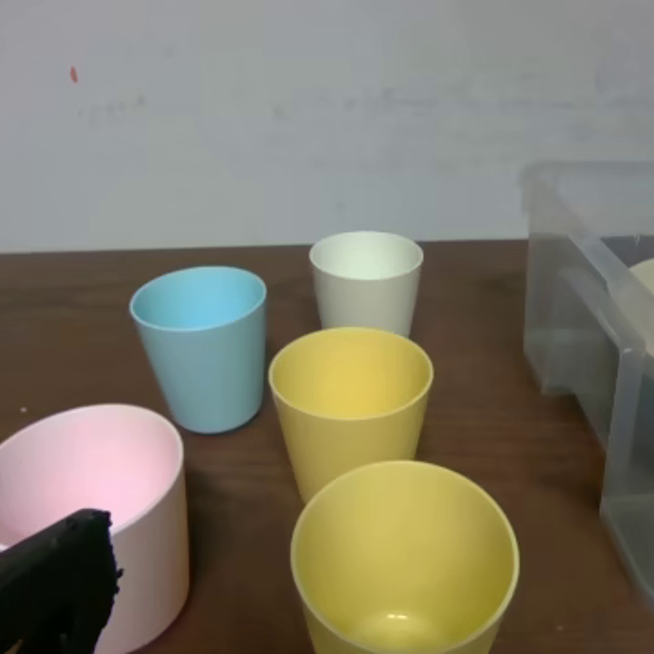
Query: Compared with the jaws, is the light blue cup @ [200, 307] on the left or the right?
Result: The answer is left.
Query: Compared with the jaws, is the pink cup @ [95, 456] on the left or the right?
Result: The answer is left.
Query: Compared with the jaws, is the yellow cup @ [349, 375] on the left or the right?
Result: The answer is left.
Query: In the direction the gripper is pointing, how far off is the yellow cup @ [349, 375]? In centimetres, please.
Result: The yellow cup @ [349, 375]: 20.3 centimetres.
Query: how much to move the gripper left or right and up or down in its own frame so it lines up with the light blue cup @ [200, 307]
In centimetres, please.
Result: The gripper should go 11.3 centimetres left and 7.7 centimetres down.
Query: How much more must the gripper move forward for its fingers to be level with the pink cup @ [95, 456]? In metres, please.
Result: Still 0.136 metres.
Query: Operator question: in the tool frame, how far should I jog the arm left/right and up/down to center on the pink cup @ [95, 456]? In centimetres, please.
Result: The sideways and vertical offset from the gripper's axis to the pink cup @ [95, 456] is 12.6 centimetres left and 9.3 centimetres down.
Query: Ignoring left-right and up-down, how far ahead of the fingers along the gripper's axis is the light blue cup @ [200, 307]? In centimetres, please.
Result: 26.2 centimetres along the approach axis.
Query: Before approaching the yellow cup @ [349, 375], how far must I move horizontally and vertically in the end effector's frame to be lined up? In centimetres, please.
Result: The sideways and vertical offset from the gripper's axis to the yellow cup @ [349, 375] is 1.8 centimetres left and 9.0 centimetres down.
